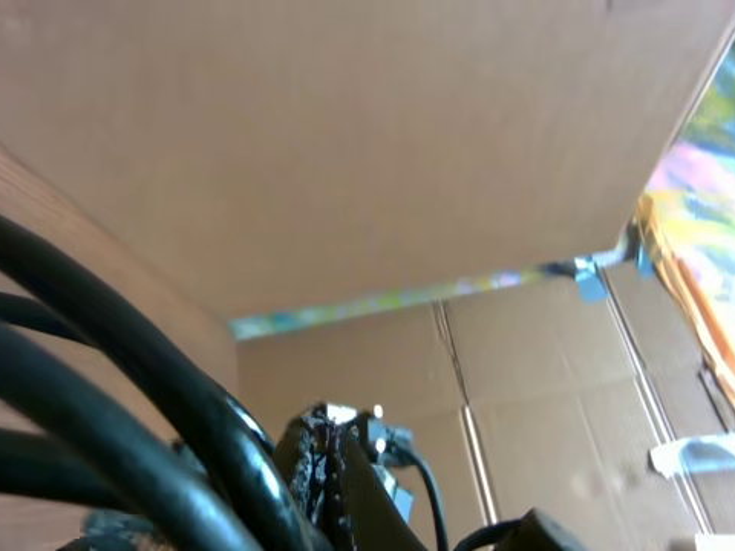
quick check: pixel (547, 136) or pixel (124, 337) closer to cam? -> Pixel (124, 337)
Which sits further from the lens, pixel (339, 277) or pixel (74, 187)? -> Pixel (339, 277)
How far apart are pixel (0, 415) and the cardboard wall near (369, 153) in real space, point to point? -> Around 46.2 cm
